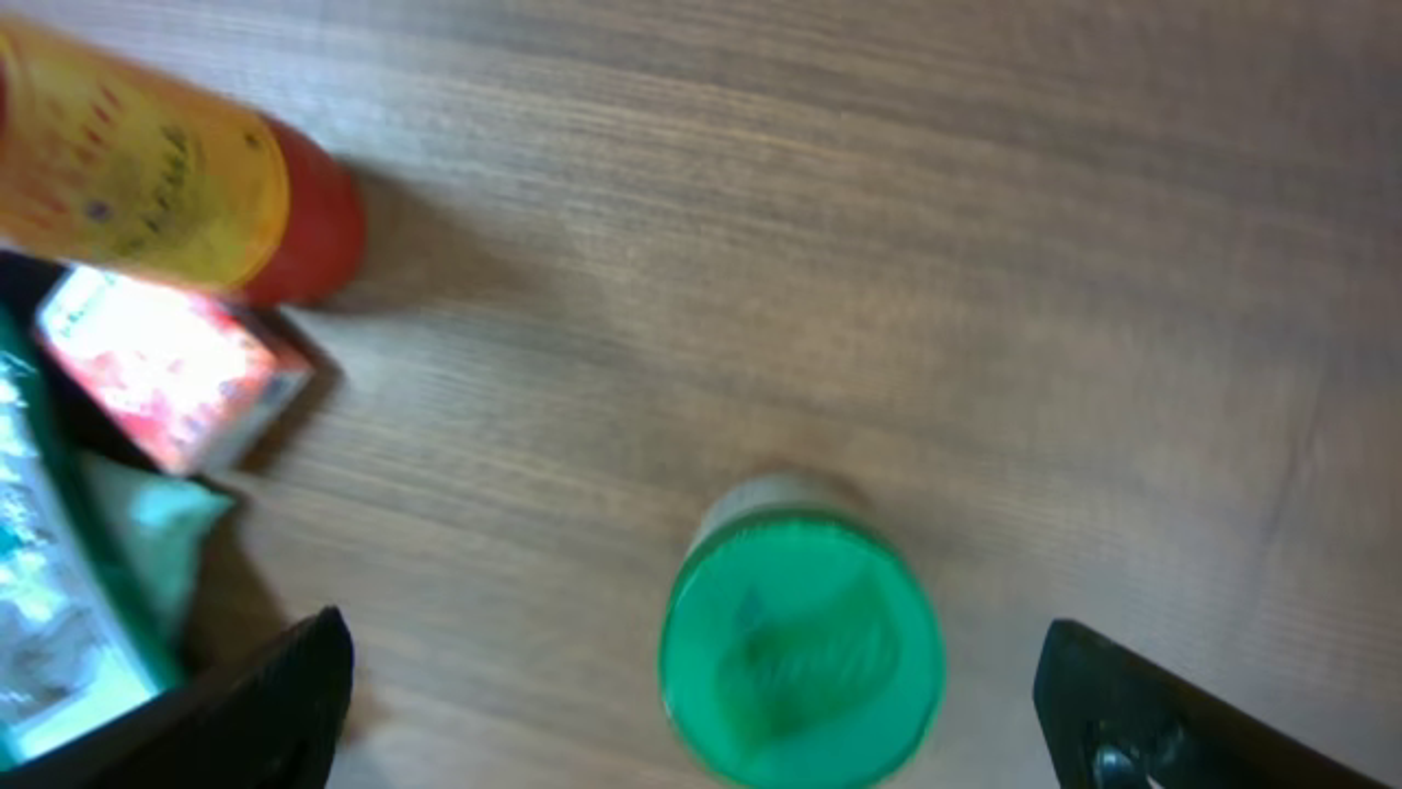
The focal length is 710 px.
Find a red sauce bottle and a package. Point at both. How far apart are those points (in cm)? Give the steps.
Red sauce bottle: pixel (163, 187), depth ≈ 17.0 cm
Package: pixel (178, 362), depth ≈ 23.6 cm
Offset across the image ≈ 6.0 cm
Depth offset = 23.6 − 17.0 = 6.6 cm
Distance = √(offset across the image² + depth offset²) = √(6.0² + 6.6²) = 8.9 cm
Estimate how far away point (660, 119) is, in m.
0.245
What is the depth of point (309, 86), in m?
0.257
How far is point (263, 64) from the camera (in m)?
0.259
